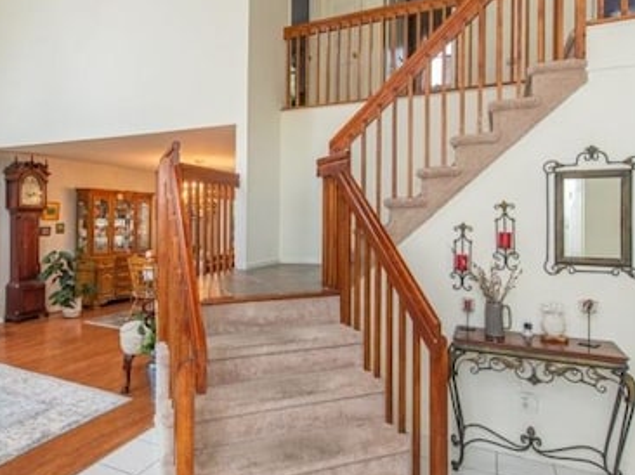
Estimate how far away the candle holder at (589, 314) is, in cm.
282.1
